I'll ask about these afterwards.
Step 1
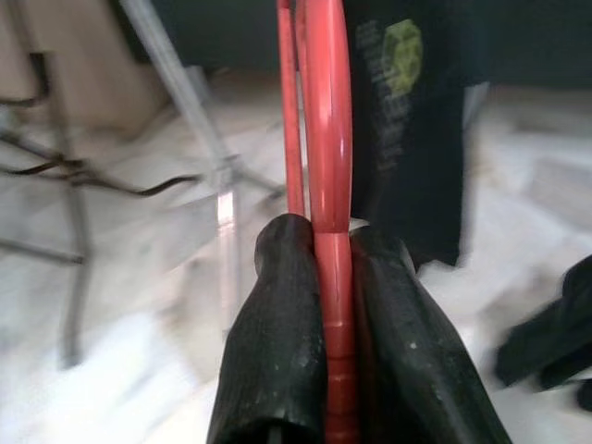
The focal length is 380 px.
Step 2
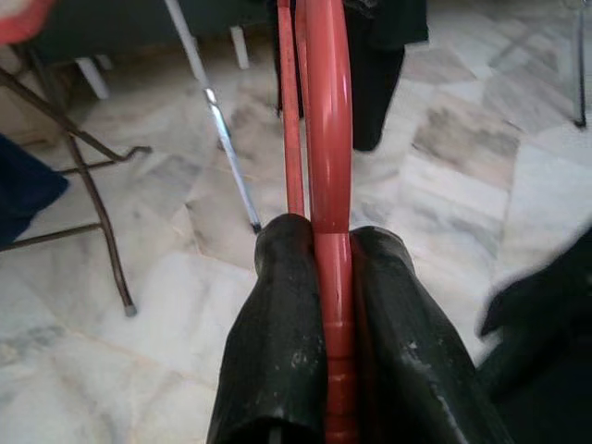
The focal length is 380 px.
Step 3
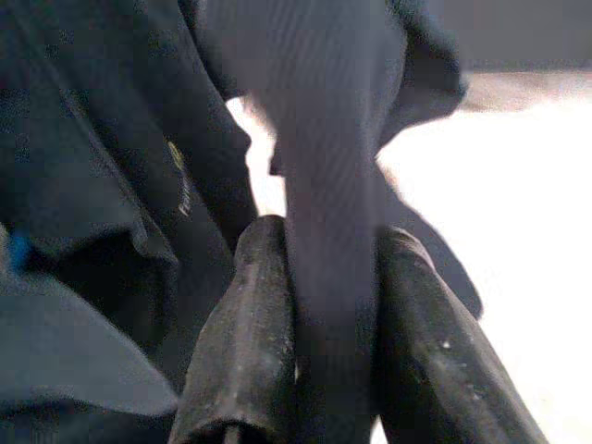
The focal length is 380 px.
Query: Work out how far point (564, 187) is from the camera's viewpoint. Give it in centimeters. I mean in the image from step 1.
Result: 100.8
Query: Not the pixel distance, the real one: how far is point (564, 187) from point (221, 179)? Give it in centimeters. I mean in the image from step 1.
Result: 91.4
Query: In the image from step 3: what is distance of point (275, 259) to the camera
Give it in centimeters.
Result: 7.0
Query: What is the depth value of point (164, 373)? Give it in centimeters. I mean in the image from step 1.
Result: 80.9
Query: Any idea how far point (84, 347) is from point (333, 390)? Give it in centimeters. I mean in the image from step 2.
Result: 96.5
